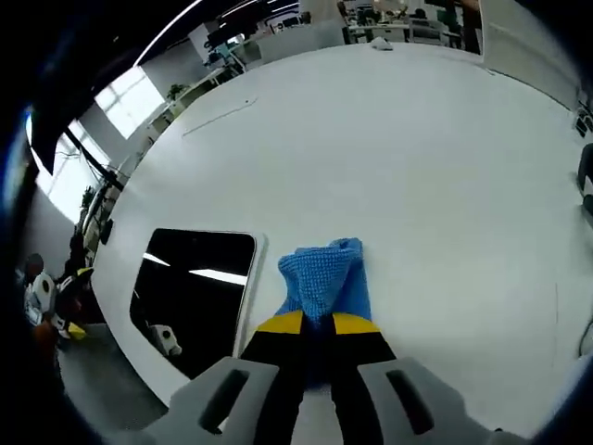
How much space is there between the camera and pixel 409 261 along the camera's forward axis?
0.12m

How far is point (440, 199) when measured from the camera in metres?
0.14

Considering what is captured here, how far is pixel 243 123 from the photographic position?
1.102 feet

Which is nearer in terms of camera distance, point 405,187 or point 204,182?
point 405,187

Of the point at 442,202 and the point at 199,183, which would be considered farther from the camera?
the point at 199,183

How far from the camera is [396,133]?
0.20 metres

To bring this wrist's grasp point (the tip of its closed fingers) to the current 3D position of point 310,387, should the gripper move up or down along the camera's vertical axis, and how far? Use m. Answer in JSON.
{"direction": "down", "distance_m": 0.040}

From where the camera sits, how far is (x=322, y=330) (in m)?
0.10

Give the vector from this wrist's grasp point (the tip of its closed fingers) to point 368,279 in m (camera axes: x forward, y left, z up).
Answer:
(0.001, -0.031, 0.017)

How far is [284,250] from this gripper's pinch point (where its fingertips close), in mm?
56

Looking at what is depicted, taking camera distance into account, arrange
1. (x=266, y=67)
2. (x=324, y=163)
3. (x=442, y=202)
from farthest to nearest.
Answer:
(x=266, y=67) → (x=324, y=163) → (x=442, y=202)

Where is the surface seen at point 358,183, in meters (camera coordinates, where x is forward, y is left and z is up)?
(0.174, -0.047, 0.039)

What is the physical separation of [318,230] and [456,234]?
0.12 metres

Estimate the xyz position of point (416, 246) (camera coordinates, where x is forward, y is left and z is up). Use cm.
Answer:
(12.8, -8.1, -1.6)

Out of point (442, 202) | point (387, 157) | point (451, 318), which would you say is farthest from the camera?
point (387, 157)

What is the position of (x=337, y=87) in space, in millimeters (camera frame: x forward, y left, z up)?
(307, -59, 266)

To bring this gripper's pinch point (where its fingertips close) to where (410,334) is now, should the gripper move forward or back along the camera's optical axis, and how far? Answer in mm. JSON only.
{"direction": "back", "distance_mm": 27}

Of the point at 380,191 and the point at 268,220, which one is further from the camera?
the point at 268,220

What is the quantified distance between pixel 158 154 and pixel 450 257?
80.4 centimetres

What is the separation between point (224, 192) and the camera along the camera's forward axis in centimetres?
23.0

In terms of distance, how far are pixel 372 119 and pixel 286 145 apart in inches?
4.76

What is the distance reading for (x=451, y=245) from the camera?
11.8 cm

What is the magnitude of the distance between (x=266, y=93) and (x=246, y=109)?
0.266 feet

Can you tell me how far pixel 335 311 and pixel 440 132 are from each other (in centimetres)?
23.2

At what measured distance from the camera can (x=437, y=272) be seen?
114 millimetres

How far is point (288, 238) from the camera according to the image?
16.5 centimetres

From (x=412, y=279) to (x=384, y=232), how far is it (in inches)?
1.69
